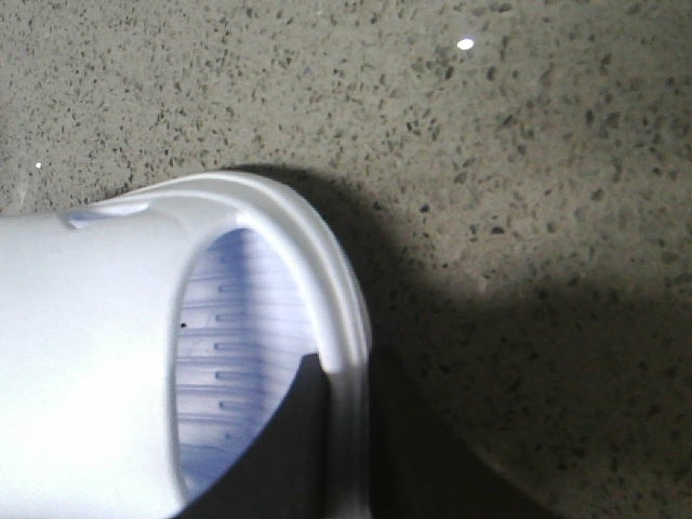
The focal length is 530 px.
Tell me the distance from the viewpoint to the spot at (607, 173).
A) 7.2 cm B) 29.6 cm C) 18.4 cm D) 11.5 cm
D
How far into the scene is the spot at (148, 41), counting from the camera?
A) 36.7 cm B) 19.2 cm
B
For this image, determine the depth of the spot at (274, 186).
A) 33.4 cm B) 14.4 cm C) 21.9 cm D) 9.5 cm
B
am i right that the spot at (659, 430) is further from camera than the spot at (320, 469)
A) No B) Yes
B
Could you estimate how far the spot at (251, 92) is from the camera?
A) 16.7 cm B) 60.1 cm C) 113.9 cm D) 31.7 cm
A
At what distance from the camera does the spot at (407, 40) appear?
A) 13.9 cm B) 30.1 cm
A
